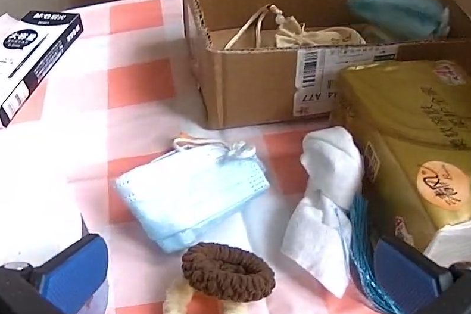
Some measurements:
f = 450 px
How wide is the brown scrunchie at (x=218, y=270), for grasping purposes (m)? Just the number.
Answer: 0.047
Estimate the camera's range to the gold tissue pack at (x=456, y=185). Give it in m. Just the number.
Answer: 0.205
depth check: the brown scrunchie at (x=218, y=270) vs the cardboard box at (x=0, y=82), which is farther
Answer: cardboard box
